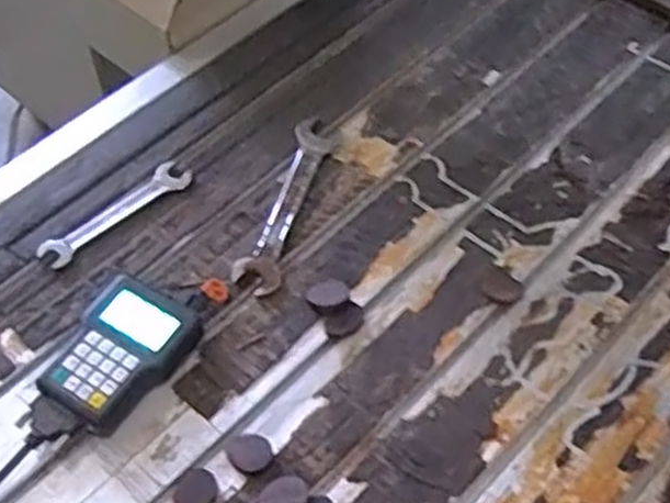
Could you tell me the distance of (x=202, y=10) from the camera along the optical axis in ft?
3.707

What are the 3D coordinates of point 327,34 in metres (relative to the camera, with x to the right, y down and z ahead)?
(-0.010, -0.288, 1.131)

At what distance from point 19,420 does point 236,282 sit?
254 mm

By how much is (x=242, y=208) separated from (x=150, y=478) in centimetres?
32.6

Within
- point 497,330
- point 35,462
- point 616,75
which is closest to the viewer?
point 35,462

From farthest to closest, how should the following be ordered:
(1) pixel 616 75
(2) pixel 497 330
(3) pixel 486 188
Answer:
(1) pixel 616 75 → (3) pixel 486 188 → (2) pixel 497 330

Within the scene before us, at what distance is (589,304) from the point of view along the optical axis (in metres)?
0.882

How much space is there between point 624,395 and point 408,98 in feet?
1.468

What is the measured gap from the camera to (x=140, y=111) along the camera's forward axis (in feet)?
3.452

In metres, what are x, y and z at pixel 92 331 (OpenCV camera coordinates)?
(-0.239, 0.078, 0.821)

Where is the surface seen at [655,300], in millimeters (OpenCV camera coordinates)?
(325, 50, 882)

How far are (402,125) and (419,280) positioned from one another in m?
0.230

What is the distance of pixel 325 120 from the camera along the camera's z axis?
103.0cm

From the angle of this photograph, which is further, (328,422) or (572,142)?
(572,142)

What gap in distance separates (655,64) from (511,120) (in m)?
0.207

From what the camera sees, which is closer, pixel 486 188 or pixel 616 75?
pixel 486 188

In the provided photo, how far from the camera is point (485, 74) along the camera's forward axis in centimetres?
108.6

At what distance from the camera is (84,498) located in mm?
762

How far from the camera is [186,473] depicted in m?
0.776

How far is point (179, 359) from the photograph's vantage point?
0.833 metres

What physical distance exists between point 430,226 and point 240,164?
23.8 cm

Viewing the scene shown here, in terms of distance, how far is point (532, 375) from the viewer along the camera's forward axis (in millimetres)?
833
